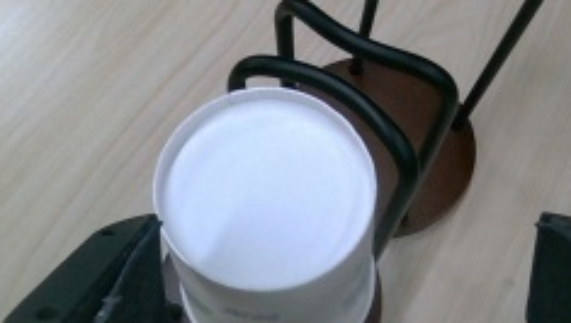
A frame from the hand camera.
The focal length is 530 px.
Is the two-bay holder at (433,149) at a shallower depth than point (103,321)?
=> no
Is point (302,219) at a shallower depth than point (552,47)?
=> yes
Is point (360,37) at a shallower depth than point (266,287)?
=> no
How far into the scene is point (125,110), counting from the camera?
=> ~30.6 centimeters
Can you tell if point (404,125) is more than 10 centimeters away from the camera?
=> yes
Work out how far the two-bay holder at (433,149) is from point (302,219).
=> ~9.2 centimeters
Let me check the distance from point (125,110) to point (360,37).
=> ~18.1 centimeters
